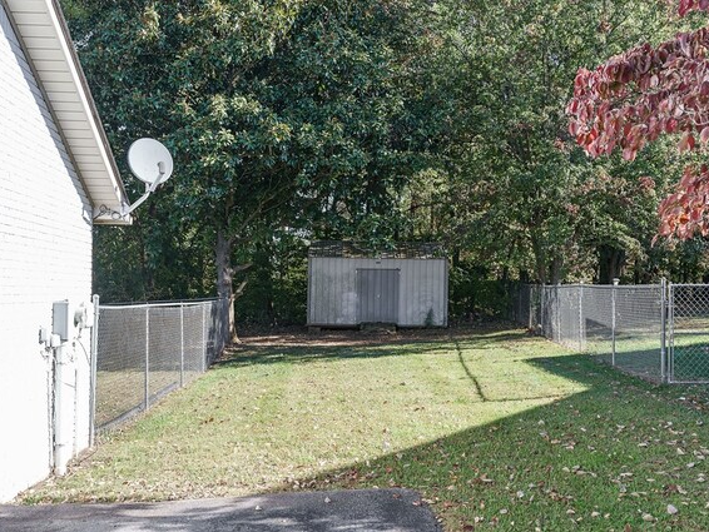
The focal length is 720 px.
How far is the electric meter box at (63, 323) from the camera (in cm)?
638.7
